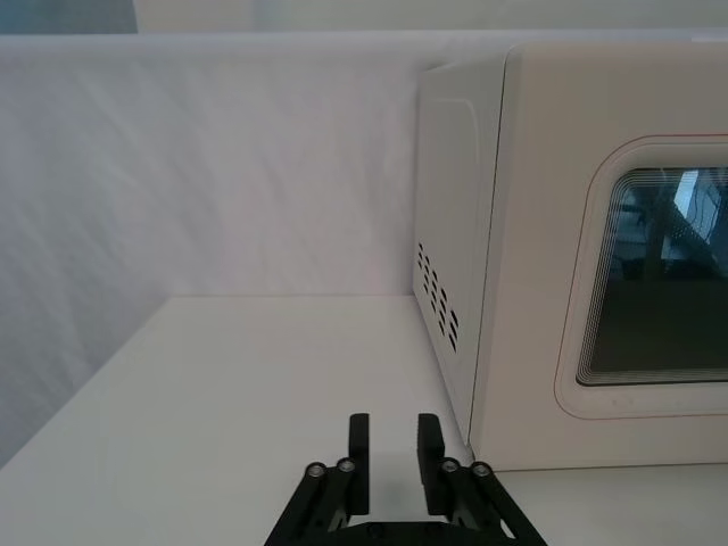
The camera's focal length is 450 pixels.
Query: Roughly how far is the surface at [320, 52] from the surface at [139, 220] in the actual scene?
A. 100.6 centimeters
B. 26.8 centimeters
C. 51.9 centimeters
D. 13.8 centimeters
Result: B
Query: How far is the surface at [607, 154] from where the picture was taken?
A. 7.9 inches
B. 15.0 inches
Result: A
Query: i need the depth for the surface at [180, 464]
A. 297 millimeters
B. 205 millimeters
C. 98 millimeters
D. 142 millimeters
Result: A
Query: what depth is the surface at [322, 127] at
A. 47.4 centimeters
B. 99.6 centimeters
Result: A
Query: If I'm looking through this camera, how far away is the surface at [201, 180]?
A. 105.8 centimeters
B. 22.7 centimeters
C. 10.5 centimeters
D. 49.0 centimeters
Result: D
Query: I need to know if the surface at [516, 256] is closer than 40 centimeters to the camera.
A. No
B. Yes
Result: B
